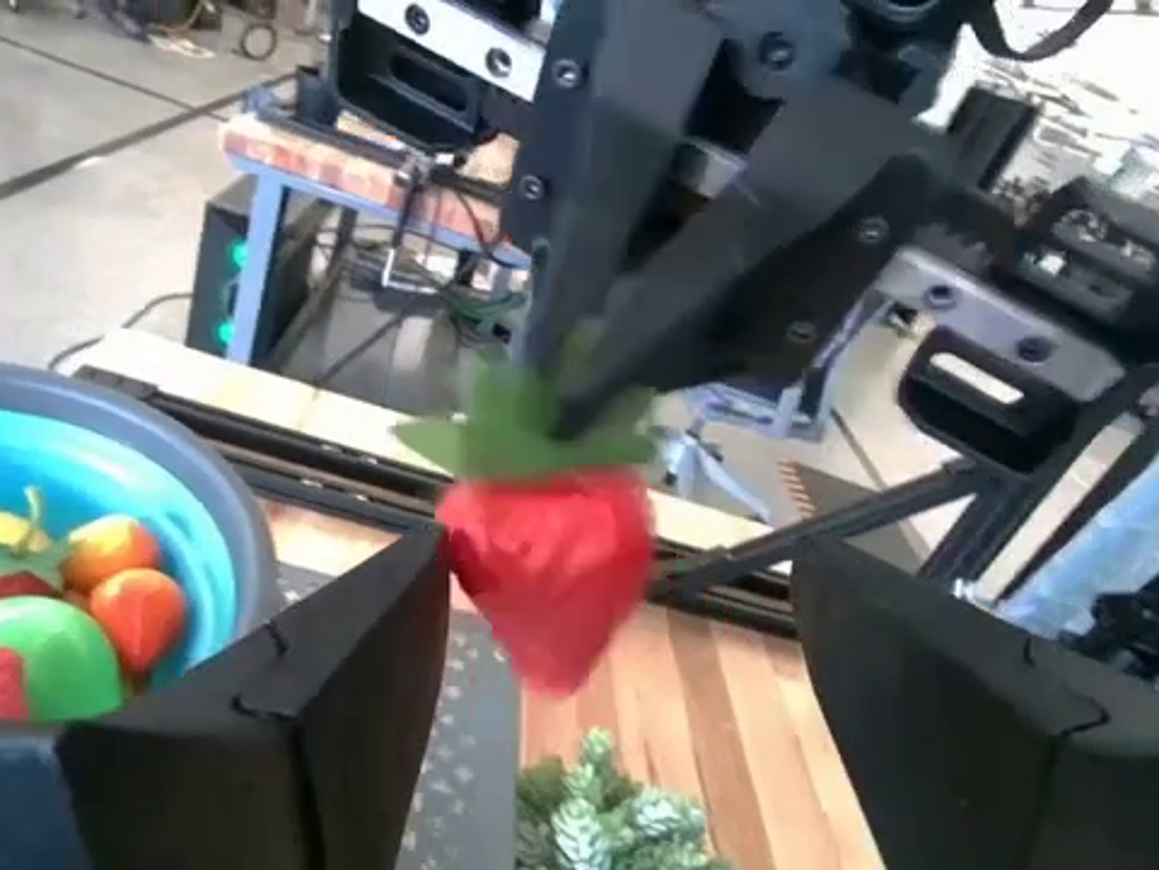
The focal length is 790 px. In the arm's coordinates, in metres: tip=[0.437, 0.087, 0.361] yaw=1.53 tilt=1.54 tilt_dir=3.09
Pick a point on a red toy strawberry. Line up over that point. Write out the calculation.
Red toy strawberry: at (544, 569)
Where the gripper would land: (627, 577)
Error right in the picture ~ -0.012 m
Error up in the picture ~ -0.005 m
Picture right, in the arm's axes = (cos(yaw), sin(yaw)) = (cos(1.53), sin(1.53)) = (0.041, 0.999)
Picture up, in the arm's axes = (-sin(yaw), cos(yaw)) = (-0.999, 0.041)
Move = error right * picture right + error up * picture up = -0.012 * (0.041, 0.999) + (-0.005) * (-0.999, 0.041) = (0.005, -0.012) m
Goal = tip + move = (0.437, 0.087) + (0.005, -0.012) = (0.442, 0.075) m
Length of the move = sqrt(0.005**2 + (-0.012)**2) = 0.013 m
Lined up before moving (within 0.02 m)? 0.013 < 0.02, so yes
